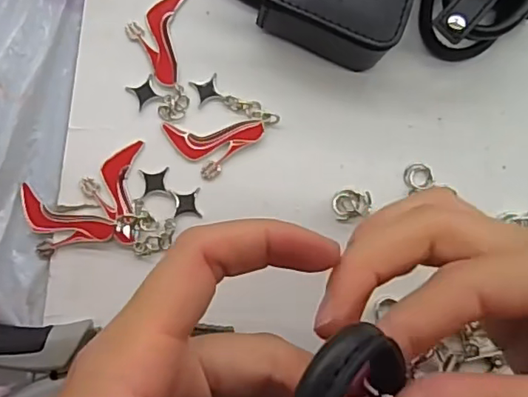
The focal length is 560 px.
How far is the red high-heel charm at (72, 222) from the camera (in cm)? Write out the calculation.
Opposite edges: (21, 198), (114, 238)
Actual span ≈ 4.6 cm
Apparent span = sqrt((114 - 21)^2 + (238 - 198)^2) = 101 px
Distance = focal length * actual span / apparent span = 560 * 4.6 / 101 = 25.5 cm
